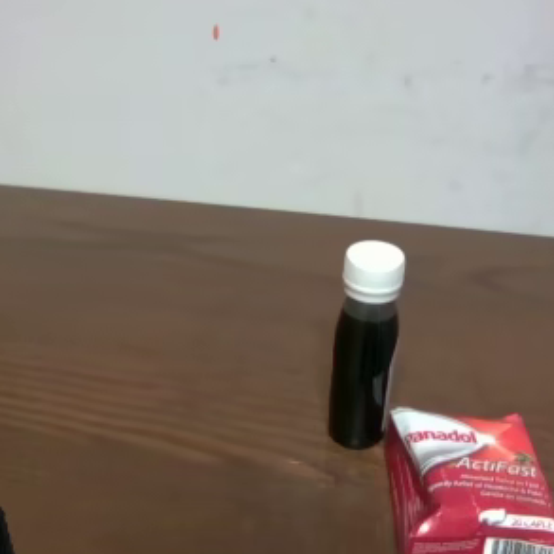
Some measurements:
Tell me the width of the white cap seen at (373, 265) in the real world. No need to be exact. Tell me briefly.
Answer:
roughly 3 cm
